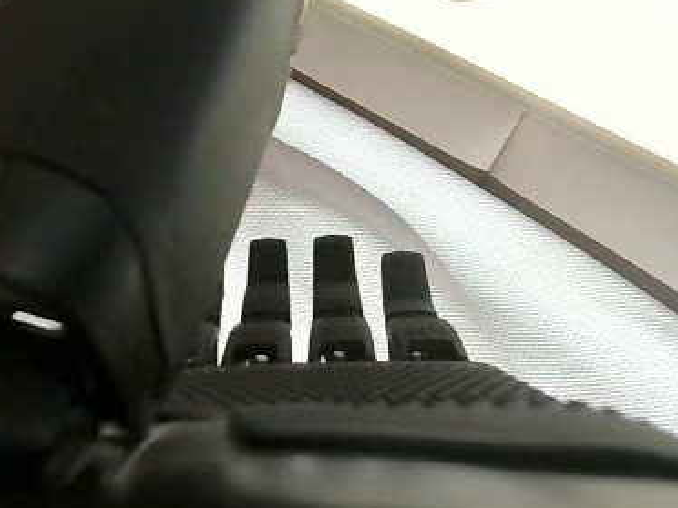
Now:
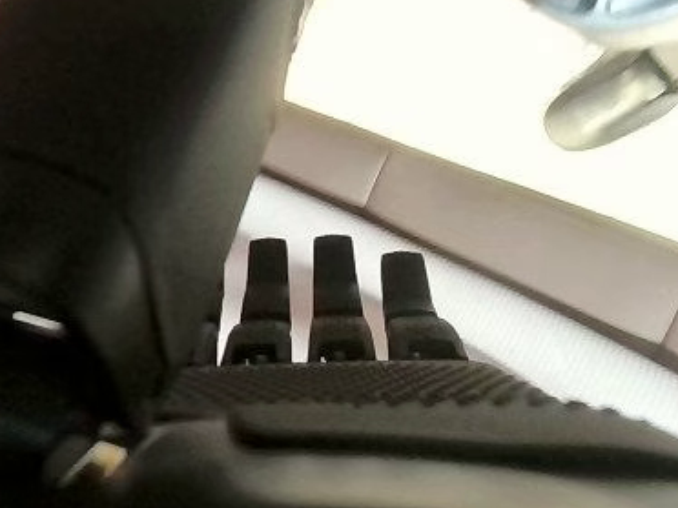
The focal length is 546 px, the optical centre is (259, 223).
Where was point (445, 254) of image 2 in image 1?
[324, 96]
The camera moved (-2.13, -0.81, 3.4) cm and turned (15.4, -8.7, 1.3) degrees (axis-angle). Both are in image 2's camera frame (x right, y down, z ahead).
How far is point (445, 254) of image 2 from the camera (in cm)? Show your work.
Match in image 1: (324, 96)
Lens distortion: small
Without the rotation = (324, 96) rotated by (-15.4, 8.7, -1.3) degrees = (407, 241)
Parallax in x = 407 - 445 = -38 px
Pixels from centre = 407 - 259 = 148 px
Depth = (focal length * move right - pixels from centre * move ahead) / parallax = (546 * (-2.13) - 148 * 3.4) / (-38) = (-1162.98 - 503.2) / (-38) = -1666.18 / (-38) = 43.8 cm
